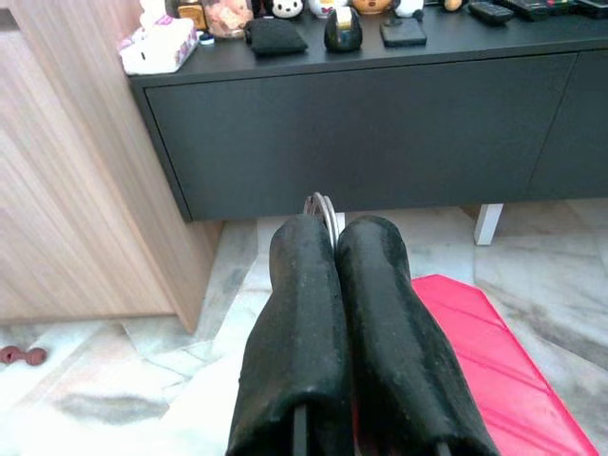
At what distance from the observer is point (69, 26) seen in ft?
1.745

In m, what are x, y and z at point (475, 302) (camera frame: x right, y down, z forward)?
(0.181, 0.079, 0.408)

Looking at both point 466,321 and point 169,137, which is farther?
point 169,137

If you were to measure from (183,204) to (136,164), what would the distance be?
0.172m

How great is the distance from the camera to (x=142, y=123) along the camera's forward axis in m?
0.716

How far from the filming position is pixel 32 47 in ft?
1.559

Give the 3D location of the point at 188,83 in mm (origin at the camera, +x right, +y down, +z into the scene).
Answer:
(-203, -253, 672)

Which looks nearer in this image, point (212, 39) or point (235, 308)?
point (212, 39)

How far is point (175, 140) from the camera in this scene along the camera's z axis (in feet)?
2.453

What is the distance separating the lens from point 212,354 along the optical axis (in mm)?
868

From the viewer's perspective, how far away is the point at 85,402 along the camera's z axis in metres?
0.815

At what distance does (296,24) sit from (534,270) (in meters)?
0.815

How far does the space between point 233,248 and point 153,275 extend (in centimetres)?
35.0

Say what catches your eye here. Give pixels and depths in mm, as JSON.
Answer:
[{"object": "keys", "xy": [323, 205], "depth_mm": 110}]

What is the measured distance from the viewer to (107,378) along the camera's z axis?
849mm

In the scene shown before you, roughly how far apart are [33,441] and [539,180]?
1161 millimetres

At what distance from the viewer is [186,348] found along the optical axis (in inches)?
34.87

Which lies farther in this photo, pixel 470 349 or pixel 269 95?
pixel 269 95
